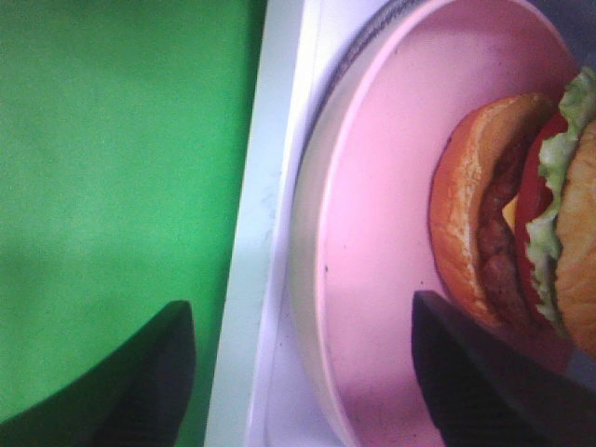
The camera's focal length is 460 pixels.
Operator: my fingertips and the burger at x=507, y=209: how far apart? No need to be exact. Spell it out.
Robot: Eleven centimetres.
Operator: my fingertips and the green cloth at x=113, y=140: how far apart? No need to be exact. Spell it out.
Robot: Ten centimetres.
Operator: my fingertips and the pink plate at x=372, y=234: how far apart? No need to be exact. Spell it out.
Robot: Nine centimetres.
